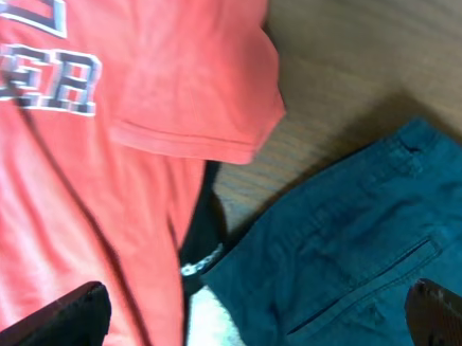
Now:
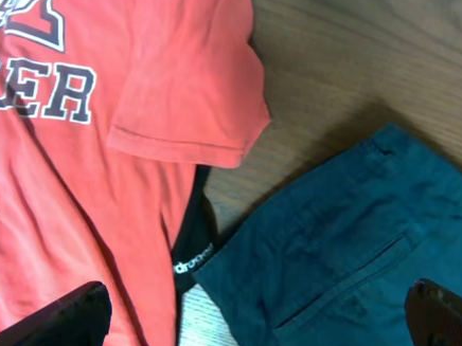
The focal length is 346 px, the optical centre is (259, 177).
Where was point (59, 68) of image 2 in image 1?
[61, 55]
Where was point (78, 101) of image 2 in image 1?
[81, 91]
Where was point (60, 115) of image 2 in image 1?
[62, 107]
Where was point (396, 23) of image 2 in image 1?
[425, 6]
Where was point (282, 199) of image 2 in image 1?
[297, 198]
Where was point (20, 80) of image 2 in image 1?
[20, 69]
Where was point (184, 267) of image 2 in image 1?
[193, 268]
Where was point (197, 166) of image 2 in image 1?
[206, 162]
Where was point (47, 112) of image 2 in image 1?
[48, 103]
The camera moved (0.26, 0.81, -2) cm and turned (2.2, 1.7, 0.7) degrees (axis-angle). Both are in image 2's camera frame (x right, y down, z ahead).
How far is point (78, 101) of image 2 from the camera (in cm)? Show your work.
In image 1: (81, 91)
Lens distortion: small
Corrected for the turn = (81, 91) rotated by (-2.2, -1.7, -0.7) degrees = (68, 106)
Parallax in x = 68 - 78 = -10 px
Pixels from centre = 68 - 259 = -191 px
Depth = (focal length * move right - pixels from centre * move ahead) / parallax = (346 * 0.26 - (-191) * (-2)) / (-10) = (89.96 - 382) / (-10) = -292.04 / (-10) = 29.2 cm
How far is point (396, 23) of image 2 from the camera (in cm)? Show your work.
In image 1: (425, 6)
Lens distortion: small
Corrected for the turn = (425, 6) rotated by (-2.2, -1.7, -0.7) degrees = (408, 22)
Parallax in x = 408 - 396 = 12 px
Pixels from centre = 408 - 259 = 149 px
Depth = (focal length * move right - pixels from centre * move ahead) / parallax = (346 * 0.26 - 149 * (-2)) / 12 = (89.96 - (-298)) / 12 = 387.96 / 12 = 32.3 cm
